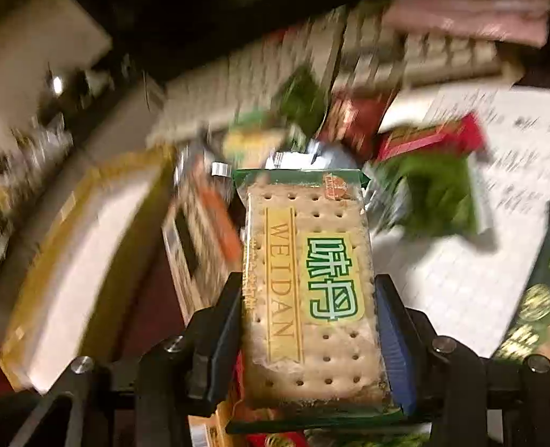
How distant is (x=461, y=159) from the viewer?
138 mm

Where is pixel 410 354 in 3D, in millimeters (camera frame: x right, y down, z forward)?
(34, 35, 76)

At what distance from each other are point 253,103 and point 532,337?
30.3 centimetres

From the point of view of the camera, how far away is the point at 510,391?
0.06 meters

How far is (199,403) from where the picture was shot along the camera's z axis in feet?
0.23

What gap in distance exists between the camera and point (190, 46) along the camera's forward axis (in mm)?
388

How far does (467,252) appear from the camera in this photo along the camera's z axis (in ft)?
0.42

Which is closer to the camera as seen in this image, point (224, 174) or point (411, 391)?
point (411, 391)

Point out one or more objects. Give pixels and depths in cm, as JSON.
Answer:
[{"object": "WEIDAN cracker packet", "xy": [313, 278], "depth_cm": 11.4}, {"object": "green packet", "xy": [436, 198], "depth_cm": 13.1}, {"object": "pink cloth", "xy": [474, 11], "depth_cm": 16.6}]

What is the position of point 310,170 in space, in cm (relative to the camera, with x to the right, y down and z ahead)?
(1.5, -2.3, 14.2)

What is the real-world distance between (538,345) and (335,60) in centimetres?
26.6

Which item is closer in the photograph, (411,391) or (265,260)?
(411,391)

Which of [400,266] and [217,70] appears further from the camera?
[217,70]

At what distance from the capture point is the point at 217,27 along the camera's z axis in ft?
1.15

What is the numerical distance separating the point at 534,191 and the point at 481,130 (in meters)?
0.05

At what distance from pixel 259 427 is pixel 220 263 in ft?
0.34

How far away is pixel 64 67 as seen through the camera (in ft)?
4.03

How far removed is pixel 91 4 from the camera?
34.2 cm
